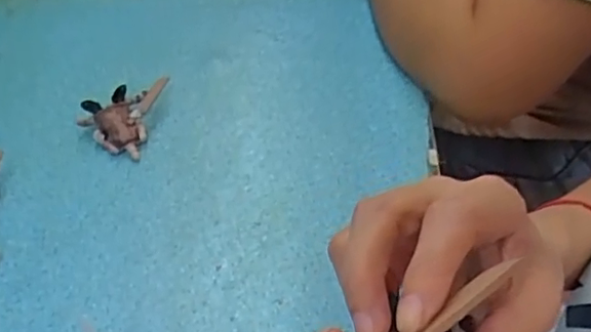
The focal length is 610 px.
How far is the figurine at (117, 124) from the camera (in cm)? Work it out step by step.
Edges: (166, 77), (134, 161)
Actual span ≈ 7.6 cm
Span in pixels = sqrt((166 - 134)^2 + (161 - 77)^2) = 90 px
Depth = focal length * actual span / span in pixels = 610 * 7.6 / 90 = 51.5 cm
